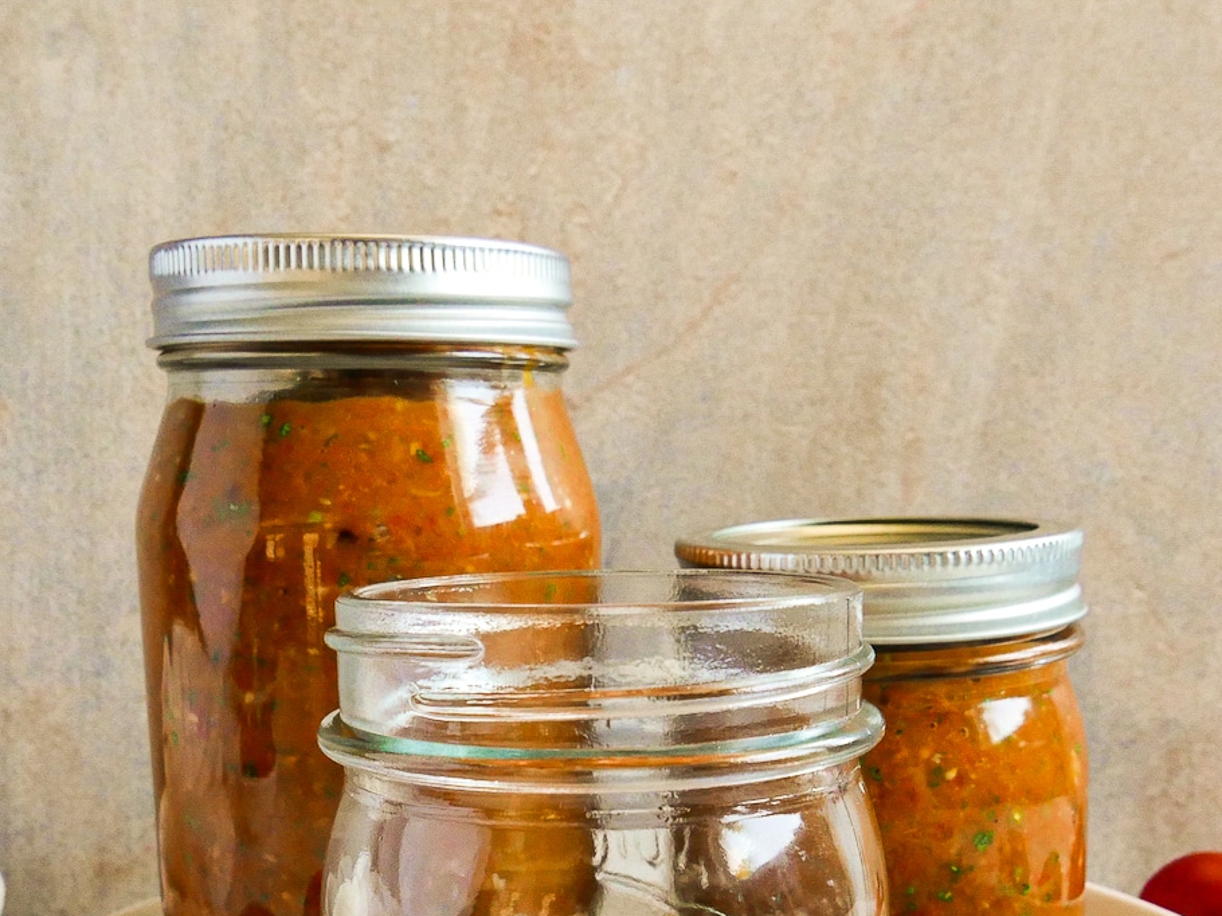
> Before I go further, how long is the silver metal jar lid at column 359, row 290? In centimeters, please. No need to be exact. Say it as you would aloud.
seven centimetres
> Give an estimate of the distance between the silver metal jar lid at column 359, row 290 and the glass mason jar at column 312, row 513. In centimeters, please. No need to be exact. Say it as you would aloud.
four centimetres
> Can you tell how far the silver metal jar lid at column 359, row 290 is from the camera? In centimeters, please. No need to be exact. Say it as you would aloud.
forty-three centimetres
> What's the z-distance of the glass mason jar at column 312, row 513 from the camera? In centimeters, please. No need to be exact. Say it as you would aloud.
forty-four centimetres
